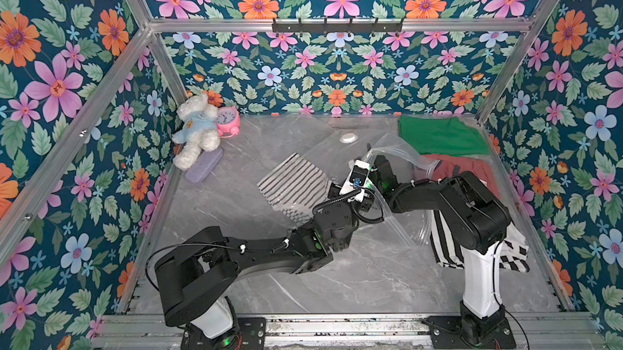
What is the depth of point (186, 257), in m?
0.462
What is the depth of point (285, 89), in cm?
116.4
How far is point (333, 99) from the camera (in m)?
1.205
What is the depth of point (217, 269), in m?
0.439
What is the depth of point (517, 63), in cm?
103.9
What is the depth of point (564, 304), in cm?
84.0
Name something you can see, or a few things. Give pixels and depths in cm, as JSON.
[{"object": "green tank top", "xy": [432, 135], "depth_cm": 115.8}, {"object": "aluminium front rail", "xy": [154, 333], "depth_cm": 76.7}, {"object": "white teddy bear", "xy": [198, 130], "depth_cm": 107.8}, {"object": "pink alarm clock", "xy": [228, 119], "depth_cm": 118.8}, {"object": "lilac pouch", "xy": [206, 161], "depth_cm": 104.5}]
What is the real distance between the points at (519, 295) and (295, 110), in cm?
94.0
